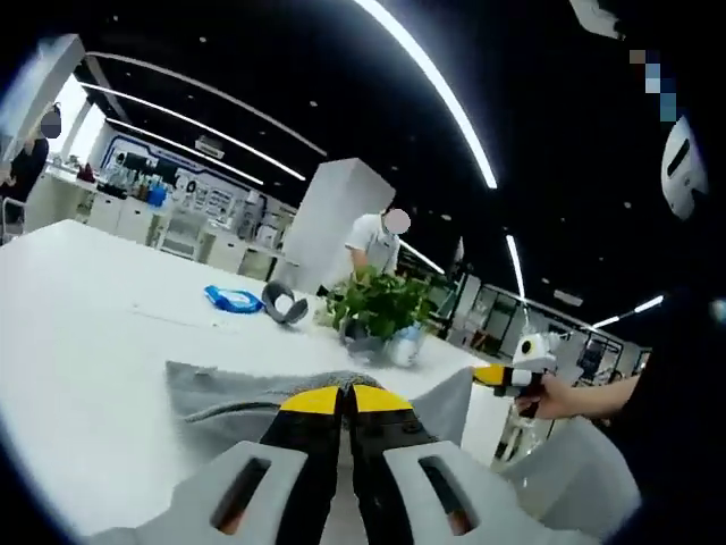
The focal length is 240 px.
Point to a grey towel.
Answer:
(227,392)

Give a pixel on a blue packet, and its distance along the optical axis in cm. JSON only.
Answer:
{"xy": [234, 299], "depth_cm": 65.0}

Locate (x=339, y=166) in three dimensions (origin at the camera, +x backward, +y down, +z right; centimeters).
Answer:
(-374.6, -185.1, -23.3)

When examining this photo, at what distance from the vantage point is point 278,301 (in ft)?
2.958

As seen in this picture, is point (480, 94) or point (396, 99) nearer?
point (480, 94)

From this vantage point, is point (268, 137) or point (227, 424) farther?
point (268, 137)

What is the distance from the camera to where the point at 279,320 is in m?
0.710

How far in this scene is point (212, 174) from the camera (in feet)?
17.083

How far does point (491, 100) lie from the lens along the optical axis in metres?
1.487

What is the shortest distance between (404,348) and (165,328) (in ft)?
2.237

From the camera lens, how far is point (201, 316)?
19.29 inches

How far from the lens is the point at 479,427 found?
463 millimetres

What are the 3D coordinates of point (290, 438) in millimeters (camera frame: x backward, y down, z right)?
(-62, 52, -20)

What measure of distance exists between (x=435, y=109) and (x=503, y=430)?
2788mm

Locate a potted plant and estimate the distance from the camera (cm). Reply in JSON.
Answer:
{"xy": [380, 307], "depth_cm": 77.7}

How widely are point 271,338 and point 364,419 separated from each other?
0.553 meters

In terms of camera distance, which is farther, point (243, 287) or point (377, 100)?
point (377, 100)

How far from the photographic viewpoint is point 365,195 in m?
3.720

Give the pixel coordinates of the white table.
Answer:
(81, 307)

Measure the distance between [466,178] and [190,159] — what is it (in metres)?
6.429

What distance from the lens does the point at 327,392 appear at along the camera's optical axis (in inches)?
3.94
